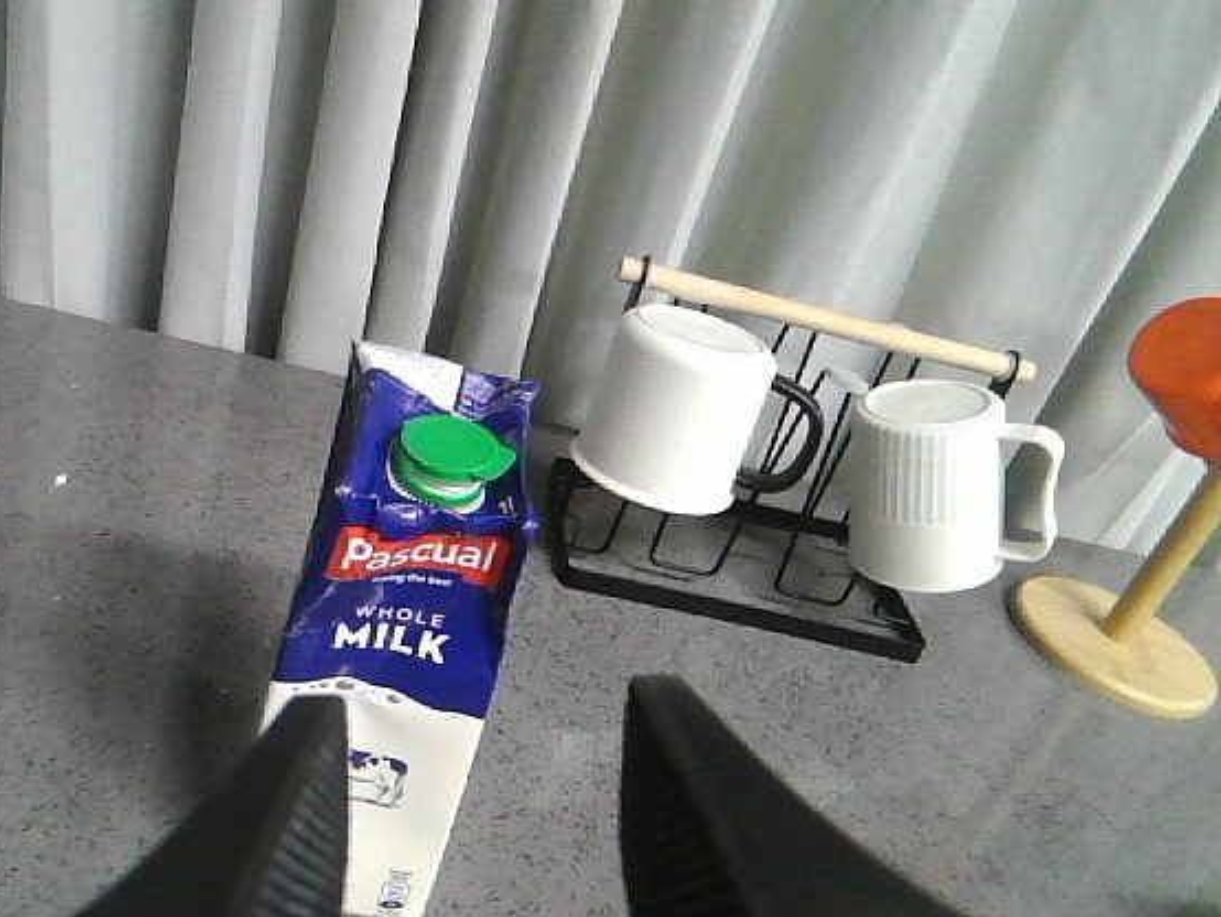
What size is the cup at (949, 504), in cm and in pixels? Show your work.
True size ≈ 11.5 cm
Opposite edges: (942, 591), (960, 382)
Size in pixels = √((960 - 942)² + (591 - 382)²) = 210 px
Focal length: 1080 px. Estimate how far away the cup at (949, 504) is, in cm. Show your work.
Depth = focal length × true size / size in pixels = 1080 × 11.5 / 210 = 59.1 cm
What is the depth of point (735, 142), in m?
0.73
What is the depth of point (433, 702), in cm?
35.3
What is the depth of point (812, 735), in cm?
57.0
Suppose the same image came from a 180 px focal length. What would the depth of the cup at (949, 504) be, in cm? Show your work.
Depth = focal length × true size / size in pixels = 180 × 11.5 / 210 = 9.9 cm
